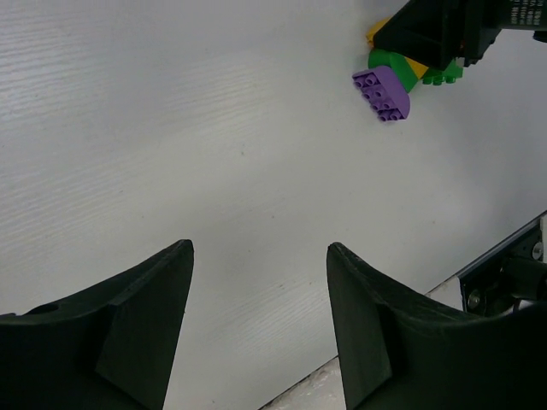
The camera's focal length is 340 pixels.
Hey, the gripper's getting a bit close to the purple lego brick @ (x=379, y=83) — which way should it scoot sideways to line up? Right
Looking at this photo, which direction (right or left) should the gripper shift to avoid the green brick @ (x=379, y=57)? Left
